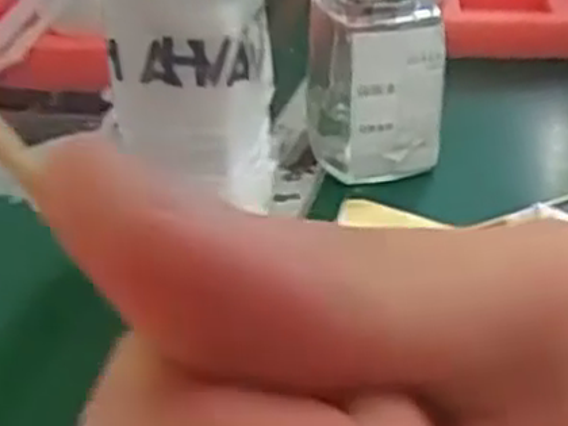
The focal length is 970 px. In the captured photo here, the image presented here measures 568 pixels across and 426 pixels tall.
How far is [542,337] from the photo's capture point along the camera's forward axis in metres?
0.102

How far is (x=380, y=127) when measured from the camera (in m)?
0.475

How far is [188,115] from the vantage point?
0.341 metres

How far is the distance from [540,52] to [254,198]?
1.154 ft

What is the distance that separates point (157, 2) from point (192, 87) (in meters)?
0.030

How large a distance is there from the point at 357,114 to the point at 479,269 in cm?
37.3

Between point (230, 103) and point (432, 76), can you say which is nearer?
point (230, 103)

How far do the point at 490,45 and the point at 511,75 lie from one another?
3.1cm

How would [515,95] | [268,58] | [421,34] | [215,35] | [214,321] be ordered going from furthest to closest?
[515,95], [421,34], [268,58], [215,35], [214,321]

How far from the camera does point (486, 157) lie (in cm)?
58.3

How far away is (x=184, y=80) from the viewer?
1.099 feet

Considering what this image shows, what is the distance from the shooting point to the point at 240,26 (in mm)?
331

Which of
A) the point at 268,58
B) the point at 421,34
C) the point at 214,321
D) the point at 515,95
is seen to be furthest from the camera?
the point at 515,95

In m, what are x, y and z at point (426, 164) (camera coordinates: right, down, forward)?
(0.074, -0.025, 0.497)

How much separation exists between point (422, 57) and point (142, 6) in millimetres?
182

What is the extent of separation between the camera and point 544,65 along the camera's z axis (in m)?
0.640

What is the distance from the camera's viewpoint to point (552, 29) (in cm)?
64.4

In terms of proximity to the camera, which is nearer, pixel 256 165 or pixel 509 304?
pixel 509 304

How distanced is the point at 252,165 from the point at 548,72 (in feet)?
1.116

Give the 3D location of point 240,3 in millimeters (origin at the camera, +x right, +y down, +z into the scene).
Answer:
(-14, -69, 328)

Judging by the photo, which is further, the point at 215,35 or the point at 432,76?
the point at 432,76

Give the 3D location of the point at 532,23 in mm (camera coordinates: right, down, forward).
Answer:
(167, -128, 650)

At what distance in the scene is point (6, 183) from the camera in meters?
0.354
